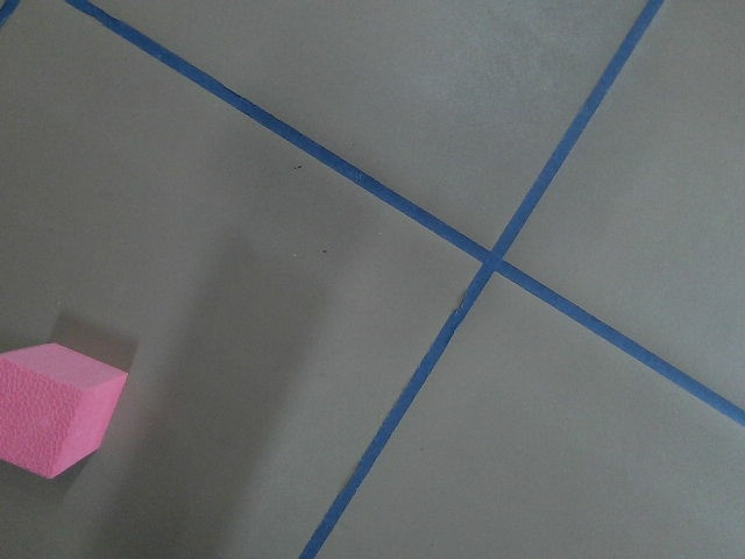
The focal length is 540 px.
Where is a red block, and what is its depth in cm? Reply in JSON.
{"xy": [58, 393], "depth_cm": 33.3}
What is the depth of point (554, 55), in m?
0.398
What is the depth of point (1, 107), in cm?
39.1
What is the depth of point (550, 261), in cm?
40.0
